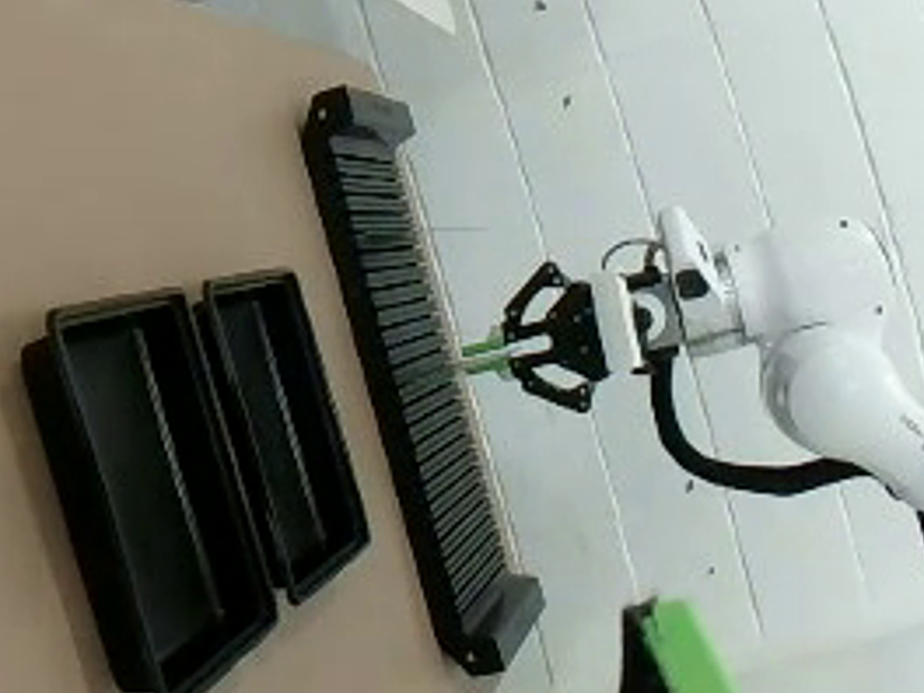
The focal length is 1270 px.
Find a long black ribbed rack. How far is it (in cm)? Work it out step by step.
Pixel: (481, 603)
Opposite edges: (344, 87), (503, 668)
Size in the image = √((503 - 344)² + (668 - 87)²) = 602 px
Real size ≈ 48.0 cm
Distance from the camera = focal length × real size / size in the image = 1270 × 48.0 / 602 = 101.3 cm
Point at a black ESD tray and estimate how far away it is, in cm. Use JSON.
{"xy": [117, 376], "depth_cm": 63.5}
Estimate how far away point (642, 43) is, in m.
2.02
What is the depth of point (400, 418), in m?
0.97
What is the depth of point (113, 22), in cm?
74.5
